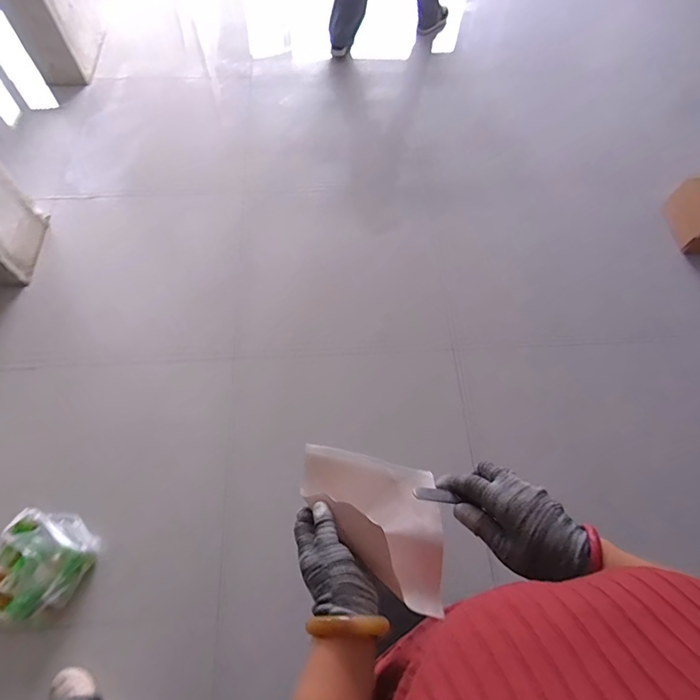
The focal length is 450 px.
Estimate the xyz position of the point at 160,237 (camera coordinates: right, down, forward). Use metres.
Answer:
(-0.758, -0.451, 1.789)

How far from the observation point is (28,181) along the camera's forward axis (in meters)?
1.844

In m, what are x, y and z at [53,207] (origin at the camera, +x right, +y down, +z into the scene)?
(-1.141, -0.547, 1.720)

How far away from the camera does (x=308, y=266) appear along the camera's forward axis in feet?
6.606

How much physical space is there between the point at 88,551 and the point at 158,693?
41.3 centimetres

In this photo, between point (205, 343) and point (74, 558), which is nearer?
point (74, 558)

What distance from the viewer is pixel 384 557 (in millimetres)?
448

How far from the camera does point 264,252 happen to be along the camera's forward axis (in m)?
1.969

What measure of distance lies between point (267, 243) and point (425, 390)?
3.112 feet

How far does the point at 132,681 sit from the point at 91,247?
54.97 inches

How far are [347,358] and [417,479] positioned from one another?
5.041ft

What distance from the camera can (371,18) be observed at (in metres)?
2.241

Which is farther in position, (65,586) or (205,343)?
(205,343)

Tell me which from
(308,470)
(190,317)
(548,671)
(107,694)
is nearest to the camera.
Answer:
(548,671)

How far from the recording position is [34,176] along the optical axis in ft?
6.051

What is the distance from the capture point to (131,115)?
189.0 cm

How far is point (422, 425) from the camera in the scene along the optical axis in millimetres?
2033

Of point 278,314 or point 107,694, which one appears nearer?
point 107,694

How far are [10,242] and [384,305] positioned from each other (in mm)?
1393

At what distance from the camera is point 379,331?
6.587 ft

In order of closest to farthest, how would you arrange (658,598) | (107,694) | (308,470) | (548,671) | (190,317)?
1. (548,671)
2. (658,598)
3. (308,470)
4. (107,694)
5. (190,317)

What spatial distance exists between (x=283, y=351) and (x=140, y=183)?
0.882 meters

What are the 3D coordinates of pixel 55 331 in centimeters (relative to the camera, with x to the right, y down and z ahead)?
(-104.9, -6.5, 159.5)
